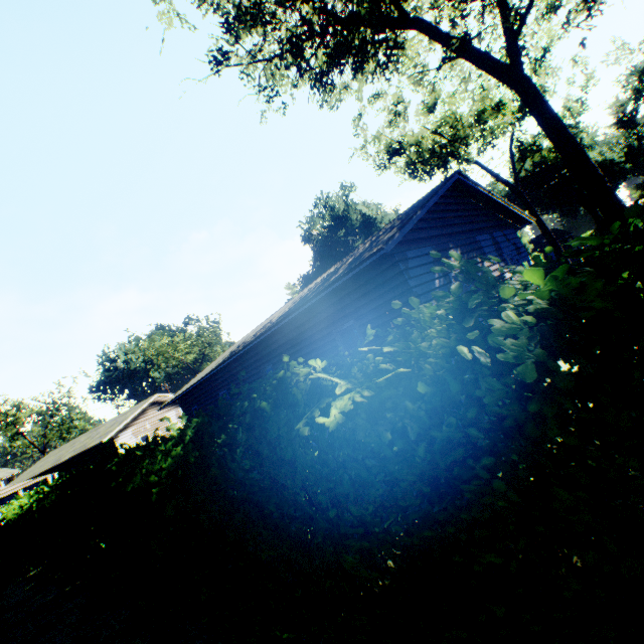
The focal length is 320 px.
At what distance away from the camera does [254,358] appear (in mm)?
13781

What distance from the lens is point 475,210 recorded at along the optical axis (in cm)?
1249

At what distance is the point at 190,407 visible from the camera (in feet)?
69.1

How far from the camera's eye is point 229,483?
3.88 m

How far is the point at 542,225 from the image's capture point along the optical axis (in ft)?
87.2

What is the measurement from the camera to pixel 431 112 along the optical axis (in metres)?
24.4

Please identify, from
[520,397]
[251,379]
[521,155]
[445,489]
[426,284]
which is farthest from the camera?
[521,155]

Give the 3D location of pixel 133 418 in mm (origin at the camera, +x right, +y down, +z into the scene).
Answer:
(-17825, 9079, 30422)

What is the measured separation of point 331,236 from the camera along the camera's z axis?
2354 inches

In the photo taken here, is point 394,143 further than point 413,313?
Yes

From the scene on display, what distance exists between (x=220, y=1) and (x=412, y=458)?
58.5ft

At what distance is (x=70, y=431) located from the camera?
203 feet

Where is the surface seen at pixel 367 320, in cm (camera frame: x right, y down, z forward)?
(127, -4, 894)

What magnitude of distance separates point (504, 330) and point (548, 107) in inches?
524

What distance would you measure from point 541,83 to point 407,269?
1304 cm

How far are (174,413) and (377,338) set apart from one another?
32111 mm

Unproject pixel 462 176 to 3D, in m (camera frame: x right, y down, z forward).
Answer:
(4.93, -5.10, 11.30)

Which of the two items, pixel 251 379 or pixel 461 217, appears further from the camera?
pixel 251 379

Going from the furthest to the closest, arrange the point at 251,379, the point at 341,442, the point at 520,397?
1. the point at 251,379
2. the point at 341,442
3. the point at 520,397

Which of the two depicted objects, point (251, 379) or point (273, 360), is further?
point (251, 379)

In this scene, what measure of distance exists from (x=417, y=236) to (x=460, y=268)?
744 centimetres

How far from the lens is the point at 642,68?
217 ft

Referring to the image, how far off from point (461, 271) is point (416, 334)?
50 centimetres
